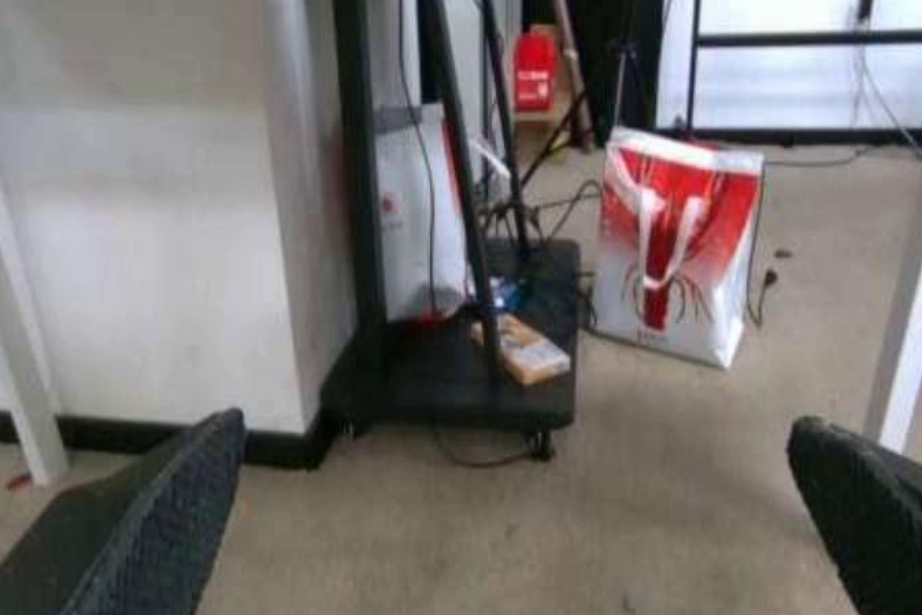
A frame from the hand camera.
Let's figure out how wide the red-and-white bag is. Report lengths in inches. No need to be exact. 11 inches
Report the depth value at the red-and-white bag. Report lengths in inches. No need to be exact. 47 inches
